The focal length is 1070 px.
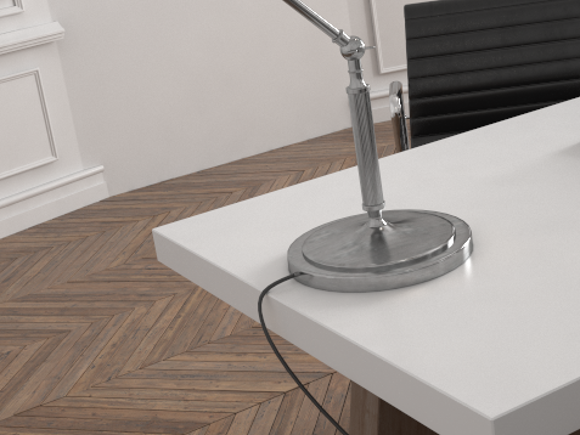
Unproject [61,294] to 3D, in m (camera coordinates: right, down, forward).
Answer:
(-0.79, 0.27, 3.77)

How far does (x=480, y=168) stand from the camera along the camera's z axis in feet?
6.21

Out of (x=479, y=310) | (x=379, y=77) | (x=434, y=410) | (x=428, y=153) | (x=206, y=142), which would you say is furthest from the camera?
(x=379, y=77)

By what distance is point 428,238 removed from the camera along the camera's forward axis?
4.95 ft

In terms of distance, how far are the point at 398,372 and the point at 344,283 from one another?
0.79 feet

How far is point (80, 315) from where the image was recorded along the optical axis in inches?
140

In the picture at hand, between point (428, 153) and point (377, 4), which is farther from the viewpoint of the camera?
point (377, 4)

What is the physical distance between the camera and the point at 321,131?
5343mm

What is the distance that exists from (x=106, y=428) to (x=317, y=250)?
1.45 m

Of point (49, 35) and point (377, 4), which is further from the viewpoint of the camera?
point (377, 4)

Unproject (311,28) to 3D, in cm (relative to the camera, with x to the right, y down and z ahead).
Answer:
(11, -92, 519)

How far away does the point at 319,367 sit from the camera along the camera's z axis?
2930mm

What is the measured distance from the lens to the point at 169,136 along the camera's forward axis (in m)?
4.95

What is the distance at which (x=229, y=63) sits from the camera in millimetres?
5018

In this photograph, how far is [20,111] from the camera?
4508mm

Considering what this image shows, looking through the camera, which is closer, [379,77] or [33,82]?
[33,82]

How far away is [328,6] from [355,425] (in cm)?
350

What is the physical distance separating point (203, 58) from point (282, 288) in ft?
11.7

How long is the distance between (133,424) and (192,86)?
244cm

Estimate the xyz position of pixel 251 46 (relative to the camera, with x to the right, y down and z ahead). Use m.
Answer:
(-0.18, -0.81, 5.06)

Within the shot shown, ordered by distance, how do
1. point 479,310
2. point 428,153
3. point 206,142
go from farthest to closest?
point 206,142 > point 428,153 > point 479,310

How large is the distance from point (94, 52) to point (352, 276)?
11.4ft

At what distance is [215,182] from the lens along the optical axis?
15.8 ft
